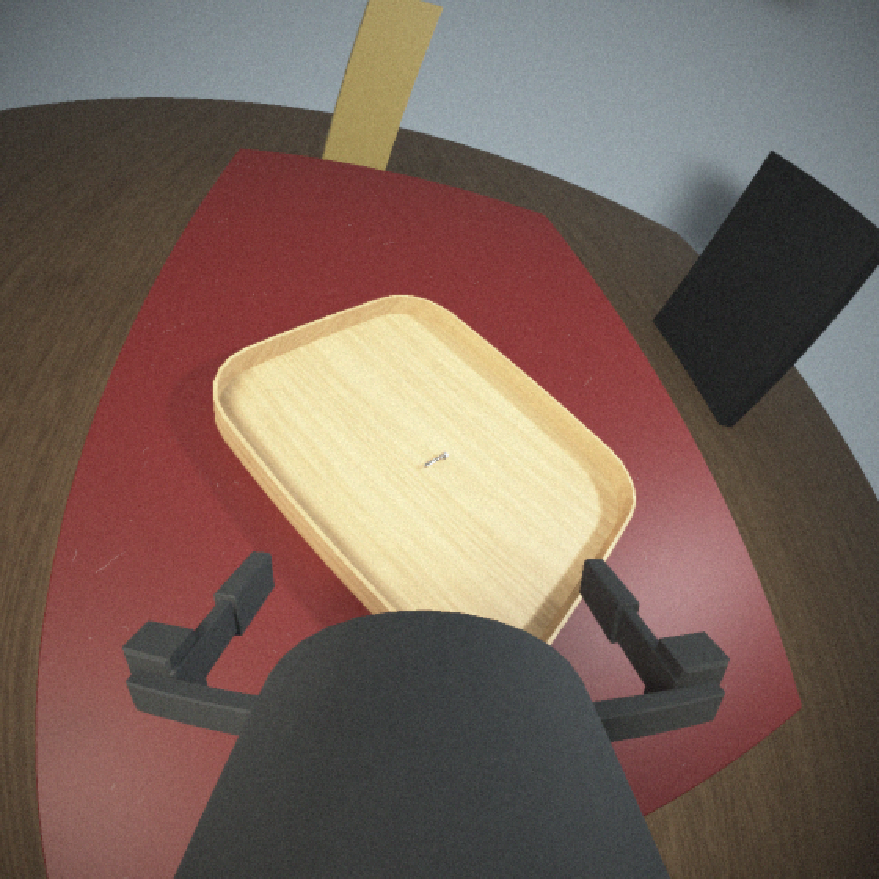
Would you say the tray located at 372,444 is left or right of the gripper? Left
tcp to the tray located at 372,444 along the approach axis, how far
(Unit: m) 0.171 metres
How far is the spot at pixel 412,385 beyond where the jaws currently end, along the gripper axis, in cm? 22.8 centimetres
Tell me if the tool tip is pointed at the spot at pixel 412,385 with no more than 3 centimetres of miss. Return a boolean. False
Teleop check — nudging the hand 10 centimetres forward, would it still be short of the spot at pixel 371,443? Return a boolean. True
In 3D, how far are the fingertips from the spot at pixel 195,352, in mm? 273 millimetres
